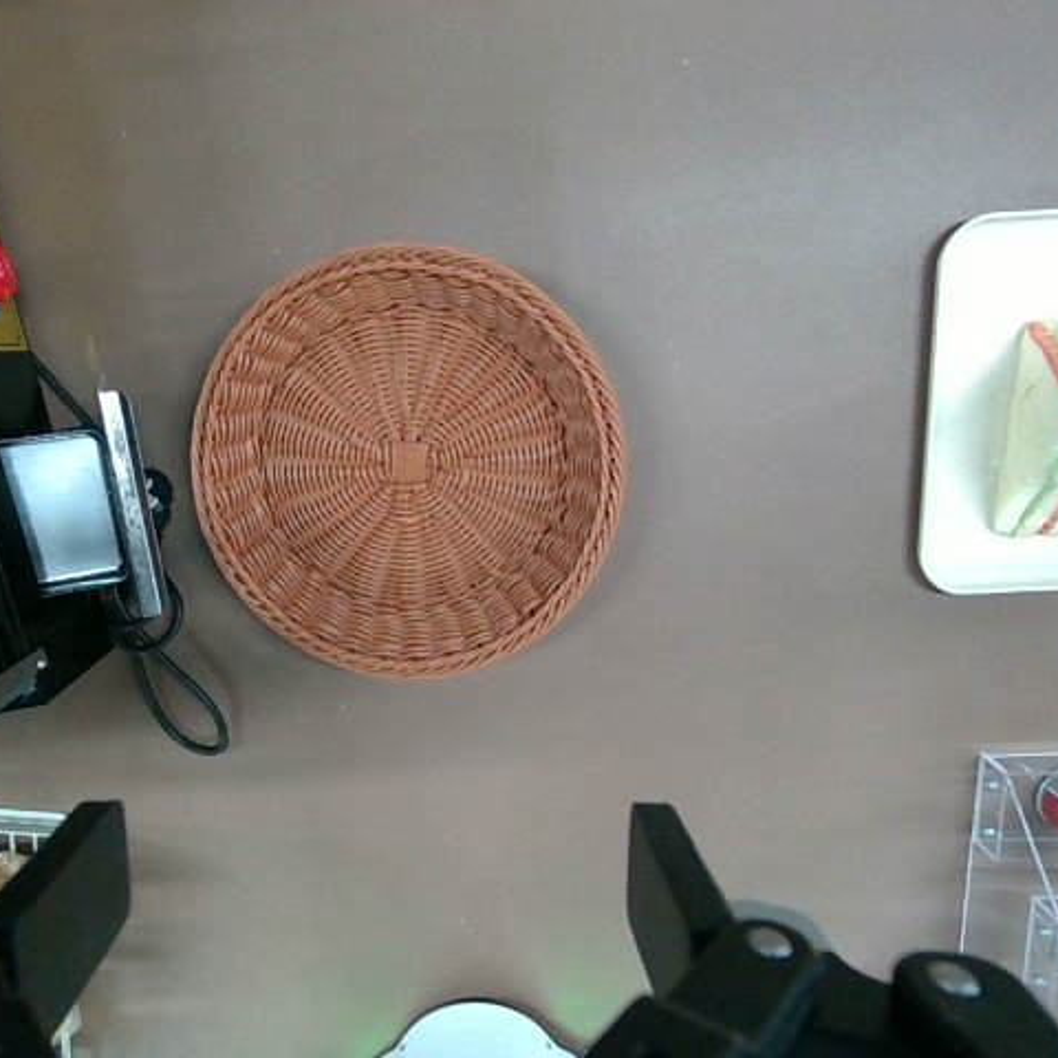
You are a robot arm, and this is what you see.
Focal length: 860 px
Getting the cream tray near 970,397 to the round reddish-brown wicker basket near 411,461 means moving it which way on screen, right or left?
Left
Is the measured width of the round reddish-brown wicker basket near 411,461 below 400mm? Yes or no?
Yes
